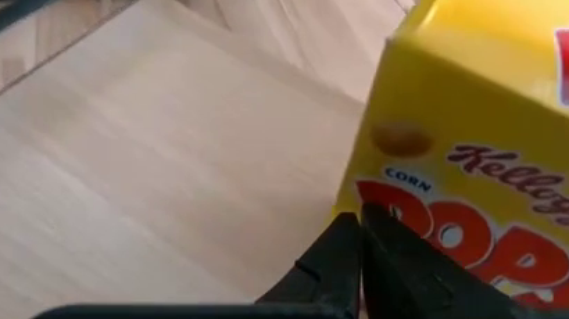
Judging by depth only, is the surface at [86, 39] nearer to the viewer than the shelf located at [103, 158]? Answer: No.
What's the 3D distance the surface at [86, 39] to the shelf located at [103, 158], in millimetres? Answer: 75 mm.
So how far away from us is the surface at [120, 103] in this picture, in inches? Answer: 8.4 in.
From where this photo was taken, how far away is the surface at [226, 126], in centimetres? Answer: 20.9 cm.
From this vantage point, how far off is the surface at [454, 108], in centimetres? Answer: 7.6 cm.
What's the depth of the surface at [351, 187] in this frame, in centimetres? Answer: 10.9 cm.
